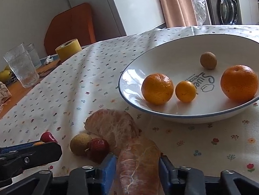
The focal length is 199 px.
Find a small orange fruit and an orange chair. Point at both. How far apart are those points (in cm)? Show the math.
Small orange fruit: at (185, 90), depth ≈ 22.3 cm
Orange chair: at (72, 26), depth ≈ 114.9 cm
Difference in the image plane ≈ 70.3 cm
Depth difference = 114.9 − 22.3 = 92.6 cm
Straight-line distance = √(difference in the image plane² + depth difference²) = √(70.3² + 92.6²) = 116.3 cm
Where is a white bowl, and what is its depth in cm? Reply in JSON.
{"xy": [170, 55], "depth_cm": 31.4}
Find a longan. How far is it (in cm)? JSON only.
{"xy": [208, 60], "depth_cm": 26.8}
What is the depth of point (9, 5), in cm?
99.7
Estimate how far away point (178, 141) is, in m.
0.199
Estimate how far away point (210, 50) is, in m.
0.294
